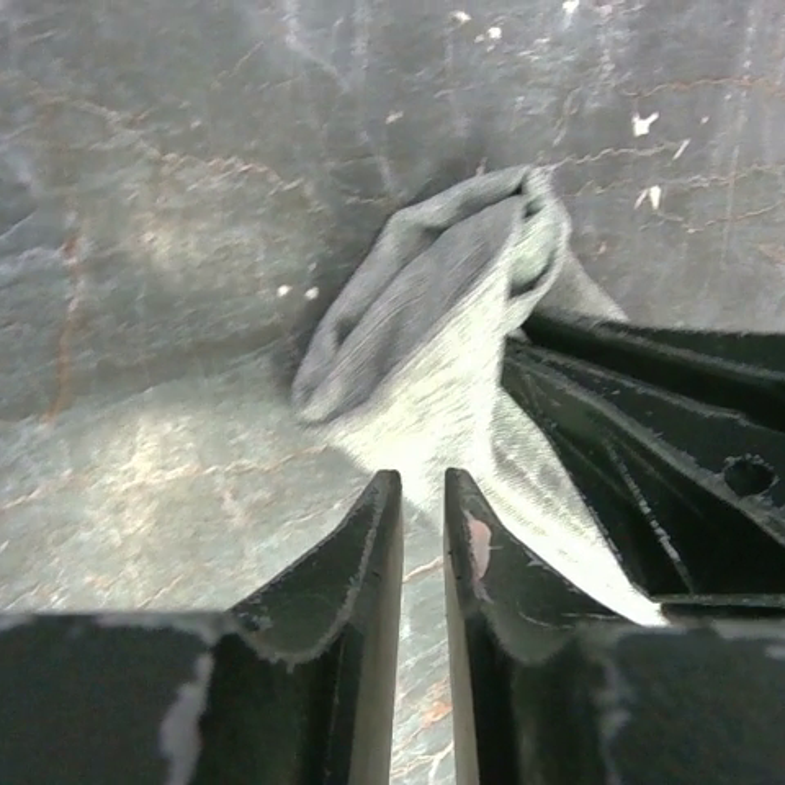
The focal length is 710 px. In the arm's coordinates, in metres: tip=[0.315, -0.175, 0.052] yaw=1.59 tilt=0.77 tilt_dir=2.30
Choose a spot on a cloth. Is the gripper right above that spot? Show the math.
Cloth: pixel (468, 262)
Where the gripper would land: (335, 422)
Gap right in the image ≈ 0.029 m
Gap up in the image ≈ 0.038 m
Image right, in the arm's axes = (cos(yaw), sin(yaw)) = (cos(1.59), sin(1.59)) = (-0.019, 1.000)
Image up, in the arm's axes = (-sin(yaw), cos(yaw)) = (-1.000, -0.019)
Move = gap right · image right + gap up · image up = 0.029 · (-0.019, 1.000) + 0.038 · (-1.000, -0.019) = (-0.039, 0.028) m
Goal = tip + move = (0.315, -0.175) + (-0.039, 0.028) = (0.276, -0.147) m
Length of the move = √((-0.039)² + 0.028²) = 0.048 m
Lined up (within 0.02 m)? 0.048 ≥ 0.02, so no
